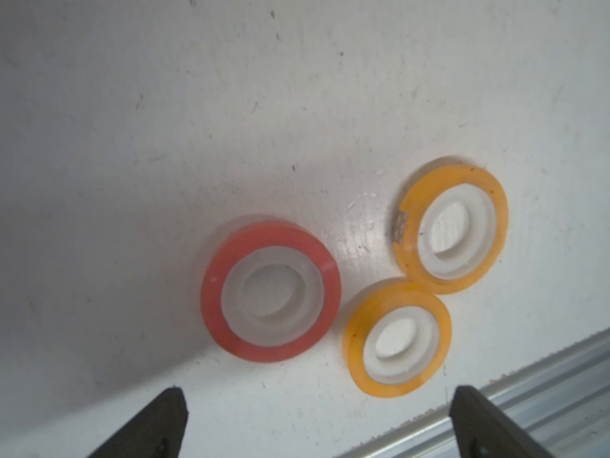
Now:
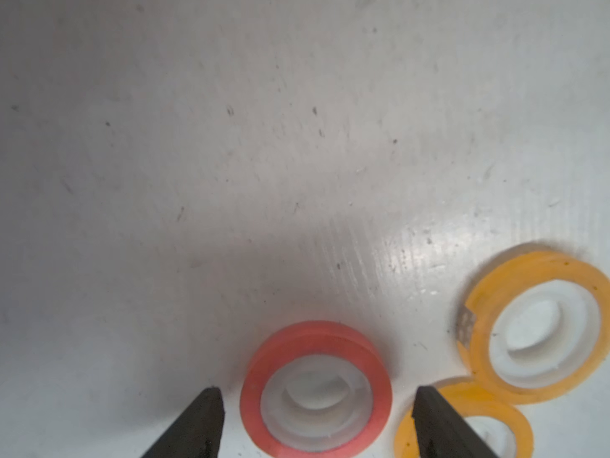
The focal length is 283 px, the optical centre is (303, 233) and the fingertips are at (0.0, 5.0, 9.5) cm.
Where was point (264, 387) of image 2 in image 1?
[225, 281]
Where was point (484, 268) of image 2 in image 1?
[413, 177]
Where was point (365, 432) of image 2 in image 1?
[318, 323]
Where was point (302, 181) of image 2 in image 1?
[261, 81]
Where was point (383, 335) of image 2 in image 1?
[332, 235]
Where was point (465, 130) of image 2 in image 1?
[397, 52]
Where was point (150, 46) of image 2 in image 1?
out of view
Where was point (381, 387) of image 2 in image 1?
[331, 278]
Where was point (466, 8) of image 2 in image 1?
out of view
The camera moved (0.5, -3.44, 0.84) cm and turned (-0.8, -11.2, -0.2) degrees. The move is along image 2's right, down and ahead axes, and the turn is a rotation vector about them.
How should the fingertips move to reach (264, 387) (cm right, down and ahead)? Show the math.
Same point in image 1: (225, 281)
Lens distortion: small
Without the rotation = (225, 281) rotated by (0.8, 11.2, 0.2) degrees = (282, 275)
Shift in y = 275 - 387 = -112 px
Pixels from centre = 275 - 233 = 42 px
Depth = (focal length * move down - pixels from centre * move ahead) / shift = (283 * (-3.44) - 42 * 0.84) / (-112) = (-973.52 - 35.28) / (-112) = -1008.8 / (-112) = 9.0 cm
Right of the camera ~ -1.3 cm
Down from the camera ~ 4.6 cm
Offset = (right, down, depth) - fingertips = (-1.3, 4.6, 9.0) - (0.0, 5.0, 9.5) = (-1.3, -0.4, -0.5) cm
If I closed now, would that point be between the fingertips? yes
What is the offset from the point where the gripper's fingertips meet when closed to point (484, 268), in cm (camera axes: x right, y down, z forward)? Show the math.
Same point in image 1: (413, 177)
Lens distortion: small
Without the rotation = (413, 177) rotated by (0.8, 11.2, 0.2) degrees = (484, 167)
Shift in y = 167 - 268 = -101 px
Pixels from centre = 167 - 233 = -66 px
Depth = (focal length * move down - pixels from centre * move ahead) / shift = (283 * (-3.44) - (-66) * 0.84) / (-101) = (-973.52 - (-55.44)) / (-101) = -918.08 / (-101) = 9.1 cm
Right of the camera = (x - centre x) * depth / focal length = (484 - 303) * 9.1 / 283 = 5.8 cm
Down from the camera = (y - centre y) * depth / focal length = (268 - 233) * 9.1 / 283 = 1.1 cm
Offset = (right, down, depth) - fingertips = (5.8, 1.1, 9.1) - (0.0, 5.0, 9.5) = (5.8, -3.9, -0.4) cm
If I closed now, would that point be between the fingertips? no
